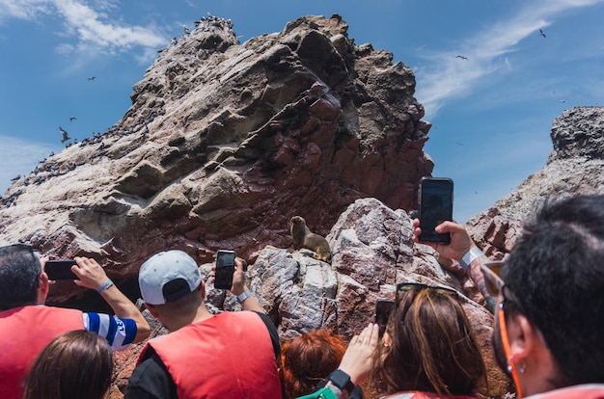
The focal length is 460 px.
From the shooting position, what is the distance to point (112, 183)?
13.8 metres

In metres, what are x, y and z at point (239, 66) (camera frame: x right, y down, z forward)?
(-2.14, -4.59, 15.87)

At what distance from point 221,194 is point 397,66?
9.93 metres

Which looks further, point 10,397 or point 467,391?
point 10,397

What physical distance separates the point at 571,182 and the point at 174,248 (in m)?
17.4

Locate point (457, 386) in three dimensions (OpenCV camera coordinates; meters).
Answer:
(0.72, 0.87, 2.13)

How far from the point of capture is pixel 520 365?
4.12 feet

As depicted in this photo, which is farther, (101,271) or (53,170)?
(53,170)

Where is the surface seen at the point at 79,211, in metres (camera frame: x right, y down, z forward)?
(-6.26, 0.34, 13.00)

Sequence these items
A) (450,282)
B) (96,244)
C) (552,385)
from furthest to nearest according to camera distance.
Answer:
(96,244), (450,282), (552,385)

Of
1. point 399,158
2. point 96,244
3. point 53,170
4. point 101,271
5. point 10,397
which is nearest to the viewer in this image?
point 10,397

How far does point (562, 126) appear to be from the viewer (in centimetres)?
2434

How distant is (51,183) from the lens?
1547cm

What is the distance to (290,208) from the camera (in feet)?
52.8

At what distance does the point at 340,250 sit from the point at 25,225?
10012mm

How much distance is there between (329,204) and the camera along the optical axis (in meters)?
18.1

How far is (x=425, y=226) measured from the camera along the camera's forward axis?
3002mm

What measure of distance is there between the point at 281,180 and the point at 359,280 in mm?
8576

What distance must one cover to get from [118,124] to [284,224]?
365 inches

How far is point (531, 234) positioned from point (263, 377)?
1.86m

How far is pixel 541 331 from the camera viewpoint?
120cm

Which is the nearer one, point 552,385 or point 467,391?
point 552,385

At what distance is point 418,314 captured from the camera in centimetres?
220
